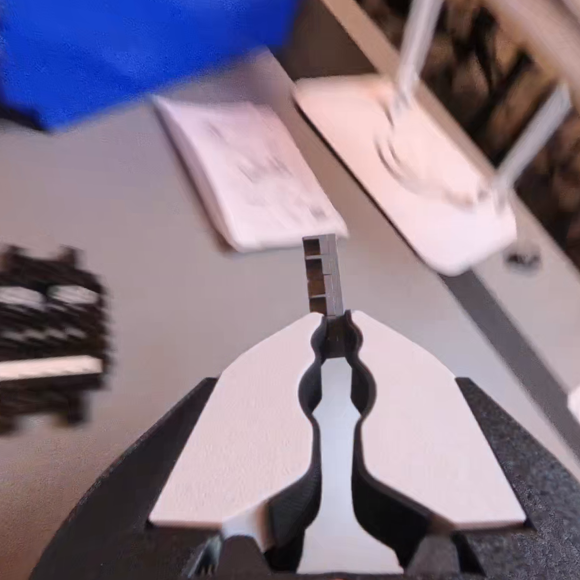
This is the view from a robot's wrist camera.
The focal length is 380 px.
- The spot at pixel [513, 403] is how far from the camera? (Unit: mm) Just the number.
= 264
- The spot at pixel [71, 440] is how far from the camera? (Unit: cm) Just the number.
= 17.9
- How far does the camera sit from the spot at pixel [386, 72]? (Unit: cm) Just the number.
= 48.4
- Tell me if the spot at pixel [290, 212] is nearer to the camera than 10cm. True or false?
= False
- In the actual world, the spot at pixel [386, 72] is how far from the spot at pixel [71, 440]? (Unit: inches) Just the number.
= 19.6
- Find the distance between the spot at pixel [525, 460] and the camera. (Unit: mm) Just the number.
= 64
